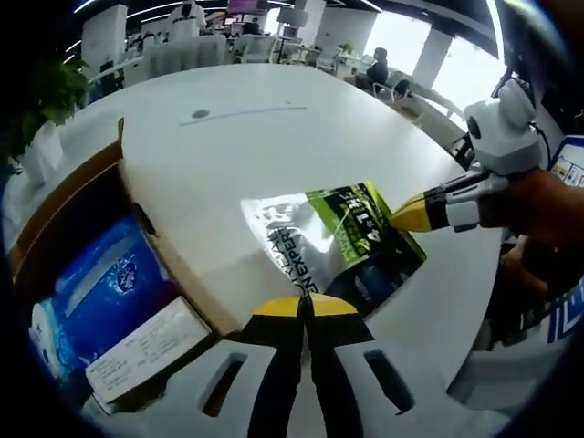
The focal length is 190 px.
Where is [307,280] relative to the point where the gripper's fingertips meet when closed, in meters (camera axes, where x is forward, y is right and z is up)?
(-0.003, 0.007, 0.005)

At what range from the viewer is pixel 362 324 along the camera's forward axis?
0.073 m

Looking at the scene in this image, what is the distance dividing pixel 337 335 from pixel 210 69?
3.020 feet

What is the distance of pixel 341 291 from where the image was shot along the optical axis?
13.4 centimetres

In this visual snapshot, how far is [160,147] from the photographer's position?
0.241 metres

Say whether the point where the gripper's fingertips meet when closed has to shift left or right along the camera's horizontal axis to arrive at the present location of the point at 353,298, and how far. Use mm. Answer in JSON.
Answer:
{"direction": "right", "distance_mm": 43}

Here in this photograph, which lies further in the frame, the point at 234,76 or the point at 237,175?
the point at 234,76

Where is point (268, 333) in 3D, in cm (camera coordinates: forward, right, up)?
(6.9, -1.3, -5.1)

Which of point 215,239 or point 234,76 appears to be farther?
point 234,76

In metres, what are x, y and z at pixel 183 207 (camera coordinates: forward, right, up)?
(0.188, -0.130, 0.005)

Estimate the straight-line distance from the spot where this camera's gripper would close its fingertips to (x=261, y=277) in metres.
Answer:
0.051

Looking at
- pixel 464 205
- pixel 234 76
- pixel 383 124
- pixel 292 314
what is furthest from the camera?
pixel 234 76

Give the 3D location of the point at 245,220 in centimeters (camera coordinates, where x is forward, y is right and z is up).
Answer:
(19.7, -5.8, -0.9)

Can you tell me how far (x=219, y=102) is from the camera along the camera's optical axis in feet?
1.200

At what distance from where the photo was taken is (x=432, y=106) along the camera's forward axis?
149.1 centimetres

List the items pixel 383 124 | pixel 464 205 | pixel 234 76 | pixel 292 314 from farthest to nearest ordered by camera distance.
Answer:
pixel 234 76, pixel 383 124, pixel 464 205, pixel 292 314

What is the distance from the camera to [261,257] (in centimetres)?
17.5

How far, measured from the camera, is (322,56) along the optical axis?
2.193 m

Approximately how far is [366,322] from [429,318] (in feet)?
0.290

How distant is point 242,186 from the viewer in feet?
0.737

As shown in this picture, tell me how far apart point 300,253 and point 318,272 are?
1.8cm

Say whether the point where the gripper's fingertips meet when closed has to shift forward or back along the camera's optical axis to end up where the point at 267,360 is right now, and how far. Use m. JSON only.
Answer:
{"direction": "back", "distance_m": 0.073}

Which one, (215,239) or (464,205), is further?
(215,239)

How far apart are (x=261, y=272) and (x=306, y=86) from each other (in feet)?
2.015

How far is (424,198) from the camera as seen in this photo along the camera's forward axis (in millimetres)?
164

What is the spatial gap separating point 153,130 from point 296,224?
34.7 cm

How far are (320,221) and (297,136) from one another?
0.706ft
